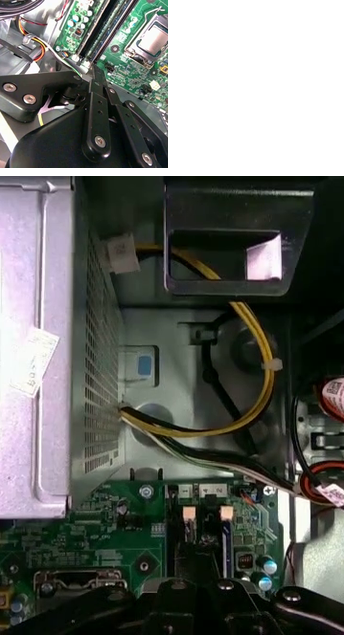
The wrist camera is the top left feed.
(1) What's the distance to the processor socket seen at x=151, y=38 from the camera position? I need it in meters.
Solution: The depth is 0.186 meters.
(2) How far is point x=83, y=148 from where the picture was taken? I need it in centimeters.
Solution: Somewhere near 6.3 centimeters.
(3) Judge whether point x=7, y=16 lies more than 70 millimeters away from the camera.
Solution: yes
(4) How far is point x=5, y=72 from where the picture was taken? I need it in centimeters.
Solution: Around 12.7 centimeters.
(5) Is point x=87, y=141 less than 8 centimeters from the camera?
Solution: yes
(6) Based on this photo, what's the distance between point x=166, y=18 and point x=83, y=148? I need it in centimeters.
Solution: Estimated: 19.0 centimeters.
